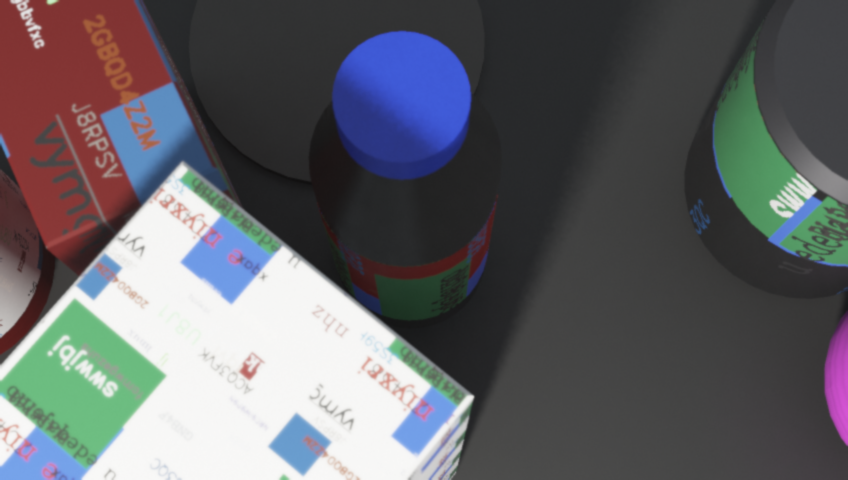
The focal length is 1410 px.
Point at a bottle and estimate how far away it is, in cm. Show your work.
Location: (406, 179)
Edges: (317, 204), (501, 153)
Size in pixels = sqrt((501 - 317)^2 + (204 - 153)^2) = 191 px
Physical size ≈ 4.7 cm
Distance from the camera = focal length * physical size / size in pixels = 1410 * 4.7 / 191 = 34.7 cm
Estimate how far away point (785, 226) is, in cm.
38.5
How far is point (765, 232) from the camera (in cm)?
39.9
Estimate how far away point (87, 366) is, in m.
0.254
